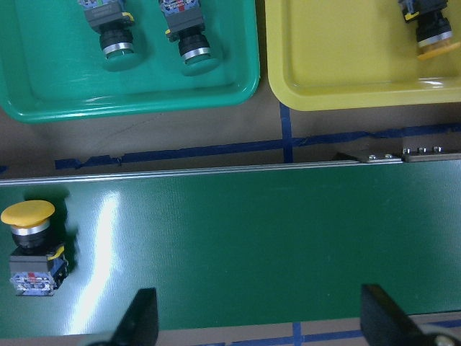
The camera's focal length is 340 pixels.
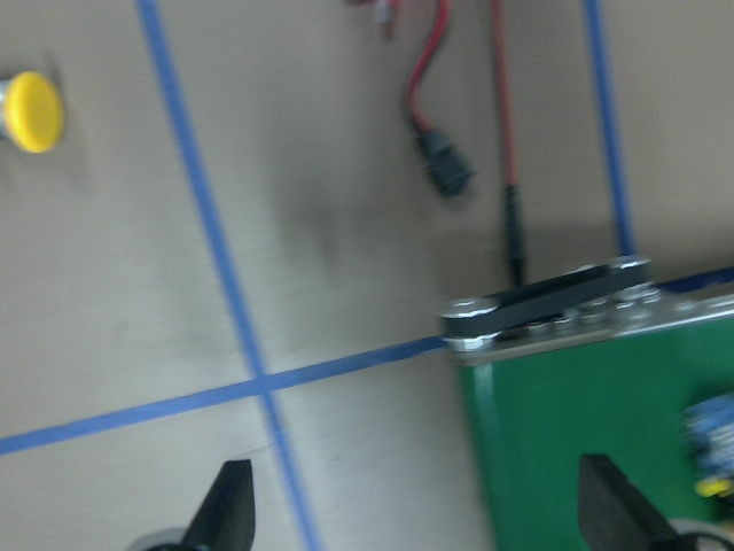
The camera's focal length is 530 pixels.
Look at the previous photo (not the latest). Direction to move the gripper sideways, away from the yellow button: right.
